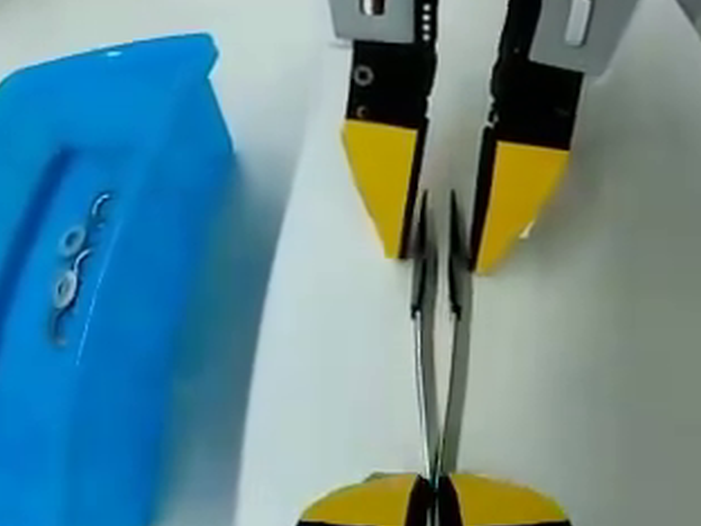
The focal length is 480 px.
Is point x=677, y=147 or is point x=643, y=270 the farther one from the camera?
The farther one is point x=677, y=147.
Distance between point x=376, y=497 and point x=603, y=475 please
Close to 0.070 m.
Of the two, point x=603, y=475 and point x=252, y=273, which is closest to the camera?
Point x=603, y=475, it seems.
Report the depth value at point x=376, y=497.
Maybe 0.096 m.
